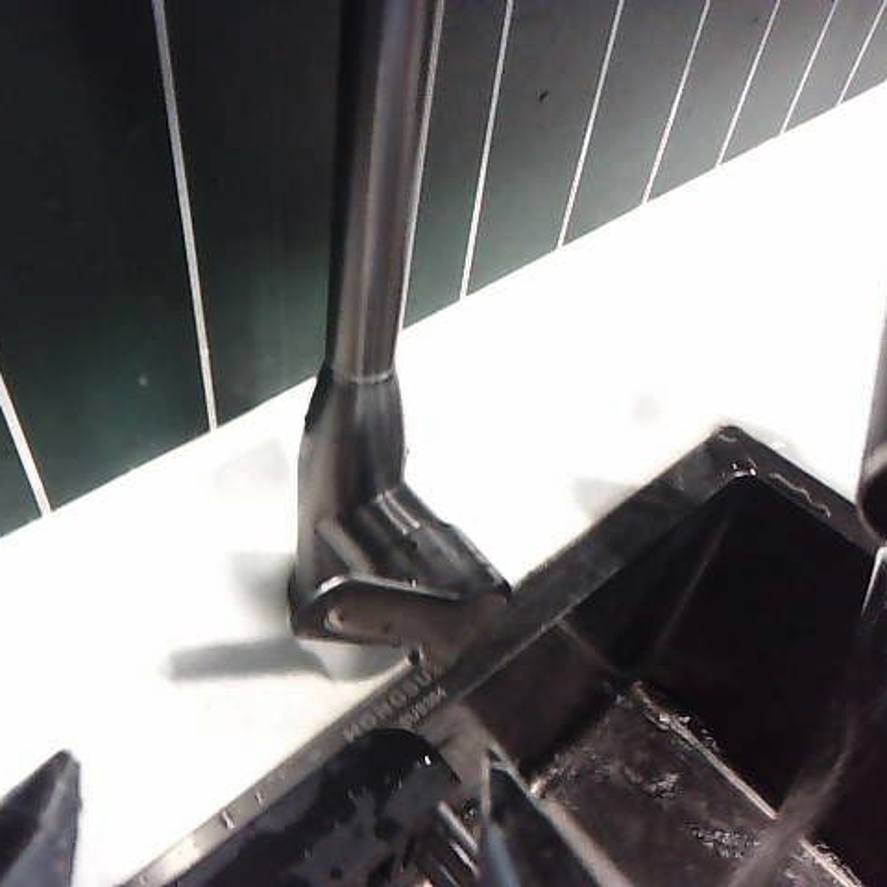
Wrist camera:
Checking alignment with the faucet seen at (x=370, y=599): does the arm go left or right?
Easy: right.
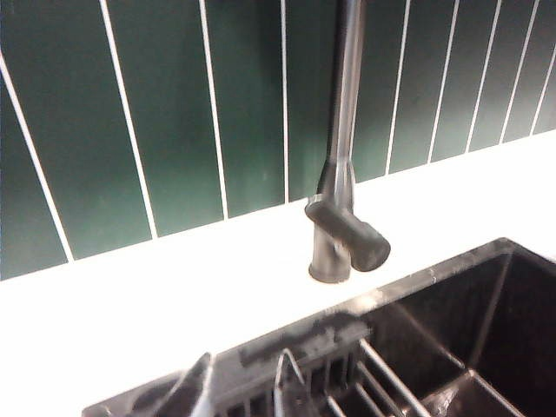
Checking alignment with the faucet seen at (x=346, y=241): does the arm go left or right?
Easy: right.
